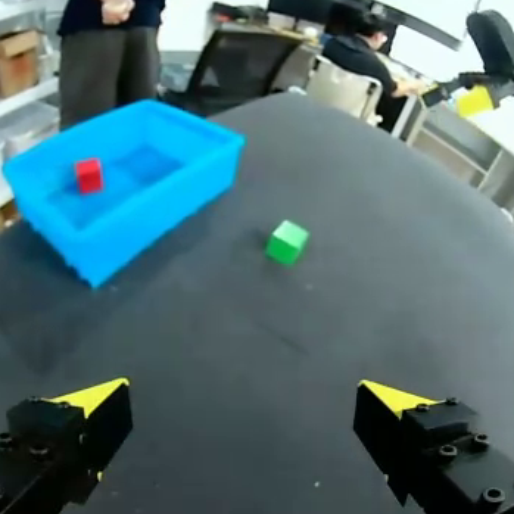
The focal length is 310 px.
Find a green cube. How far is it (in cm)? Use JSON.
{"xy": [287, 242], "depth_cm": 30.3}
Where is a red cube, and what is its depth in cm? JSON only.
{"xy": [90, 175], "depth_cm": 31.4}
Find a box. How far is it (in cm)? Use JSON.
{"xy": [134, 226], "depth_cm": 26.0}
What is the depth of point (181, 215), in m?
0.324
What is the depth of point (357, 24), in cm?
132.3
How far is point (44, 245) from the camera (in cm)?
27.6
